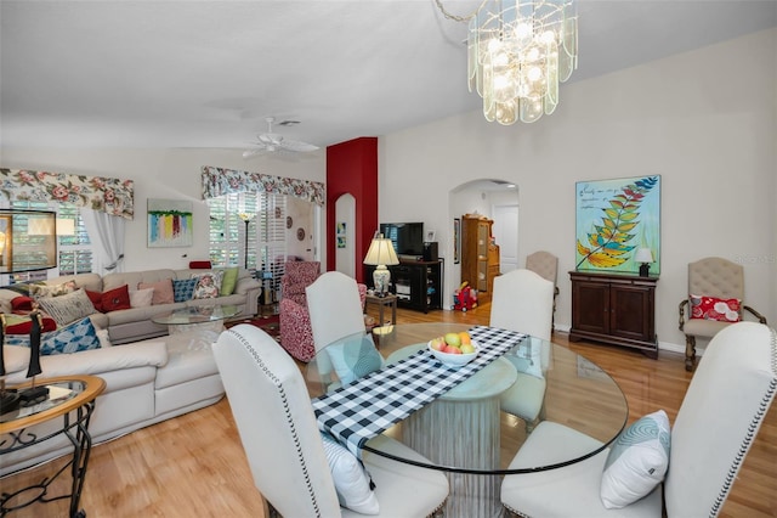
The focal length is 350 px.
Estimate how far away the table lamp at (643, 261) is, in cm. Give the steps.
Endpoints: (640, 247), (648, 277)
Physical span ≈ 33.7 cm
Span in pixels = √((648 - 640)² + (277 - 247)²) = 31 px
Distance = focal length · physical span / span in pixels = 350 · 33.7 / 31 = 380.5 cm
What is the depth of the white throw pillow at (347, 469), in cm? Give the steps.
Endpoints: (322, 434), (377, 514)
Physical span ≈ 29.3 cm
Span in pixels = √((377 - 322)² + (514 - 434)²) = 97 px
Distance = focal length · physical span / span in pixels = 350 · 29.3 / 97 = 105.7 cm
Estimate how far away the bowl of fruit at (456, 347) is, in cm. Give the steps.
Endpoints: (427, 349), (479, 349)
Physical span ≈ 26.0 cm
Span in pixels = 479 - 427 = 52 px
Distance = focal length · physical span / span in pixels = 350 · 26.0 / 52 = 175.0 cm
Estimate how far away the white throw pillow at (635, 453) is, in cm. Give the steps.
Endpoints: (647, 414), (627, 506)
Physical span ≈ 28.8 cm
Span in pixels = √((647 - 627)² + (506 - 414)²) = 94 px
Distance = focal length · physical span / span in pixels = 350 · 28.8 / 94 = 107.2 cm
